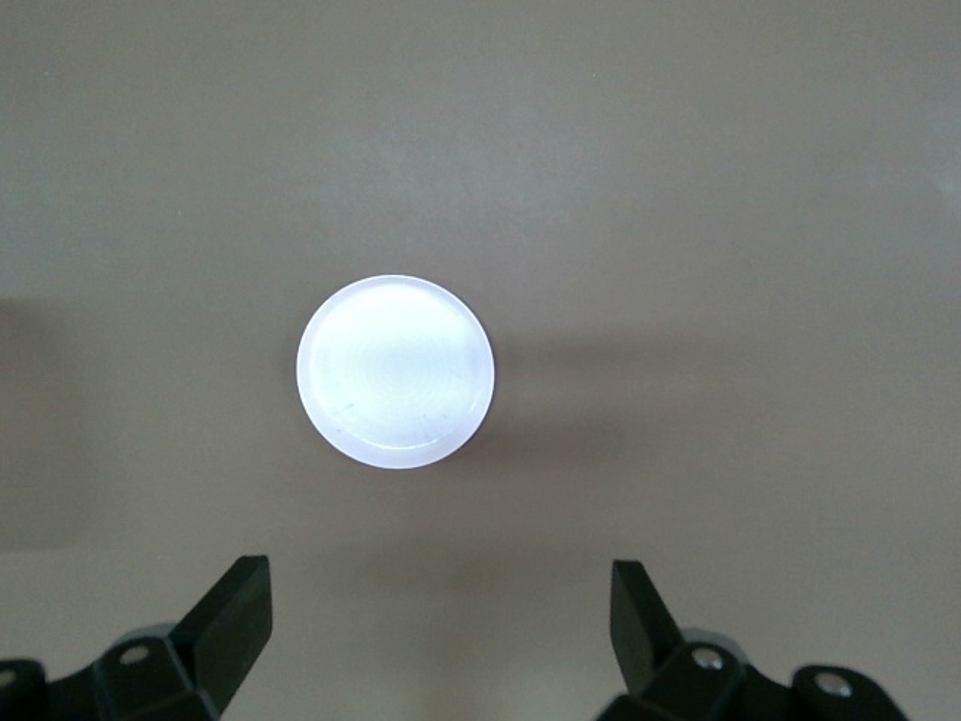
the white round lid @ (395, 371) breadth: 7.2 inches
